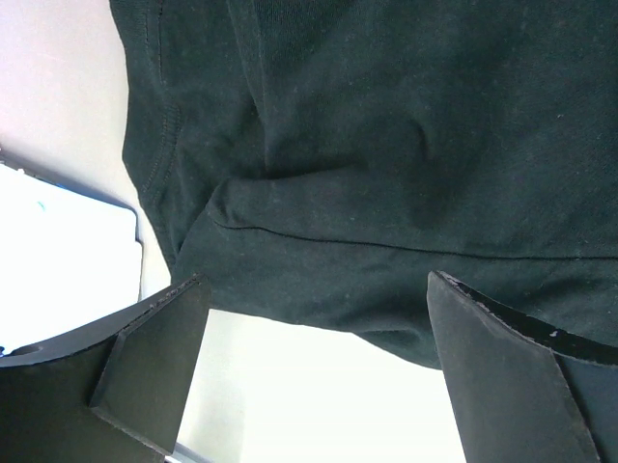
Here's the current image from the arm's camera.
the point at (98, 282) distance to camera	28.6 centimeters
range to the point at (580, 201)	14.4 centimeters
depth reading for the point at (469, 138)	14.9 centimeters
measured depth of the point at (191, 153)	20.2 centimeters
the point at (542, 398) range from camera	7.2 centimeters
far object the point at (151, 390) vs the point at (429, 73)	The point at (429, 73)
